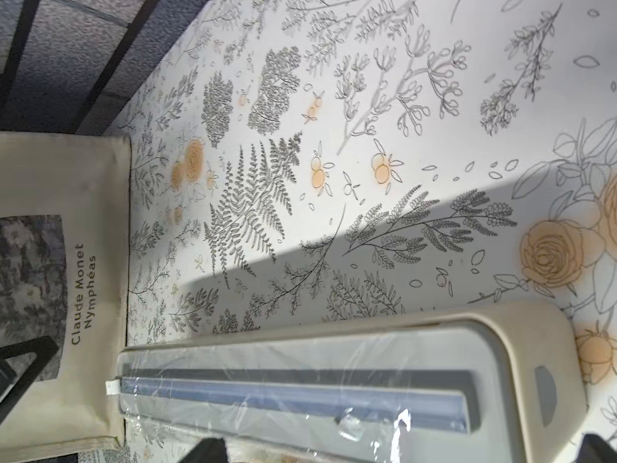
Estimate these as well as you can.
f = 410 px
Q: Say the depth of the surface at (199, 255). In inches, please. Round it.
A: Roughly 16 in.
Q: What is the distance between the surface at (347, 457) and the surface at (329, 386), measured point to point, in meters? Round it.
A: Roughly 0.03 m.
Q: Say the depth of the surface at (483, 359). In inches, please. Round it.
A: Roughly 5 in.
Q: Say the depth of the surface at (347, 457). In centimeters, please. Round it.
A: Roughly 17 cm.
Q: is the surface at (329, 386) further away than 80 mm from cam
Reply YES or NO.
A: YES.
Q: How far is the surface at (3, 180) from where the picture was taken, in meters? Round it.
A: Roughly 0.50 m.
